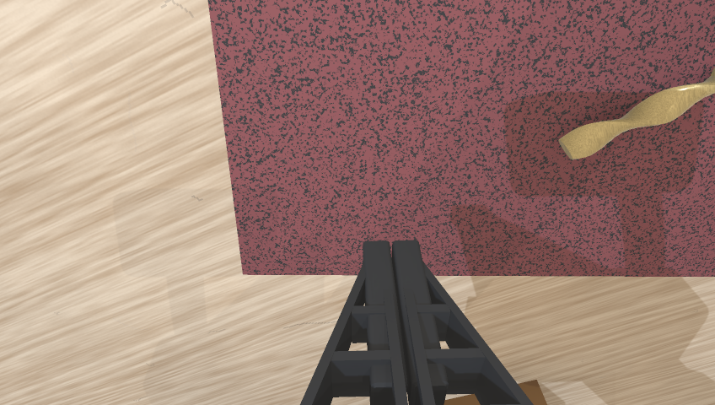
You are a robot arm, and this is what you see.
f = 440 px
Between the drill bit located at (637, 116) and the point at (96, 317), my fingertips are closest to the drill bit located at (637, 116).
Relative to my fingers, the point at (205, 110) is on my left.
The forward offset of the point at (387, 176) from the gripper's fingertips along the approach axis is 0.068 m.
Along the tool axis, the point at (205, 110) sits beyond the tool tip by 0.068 m.
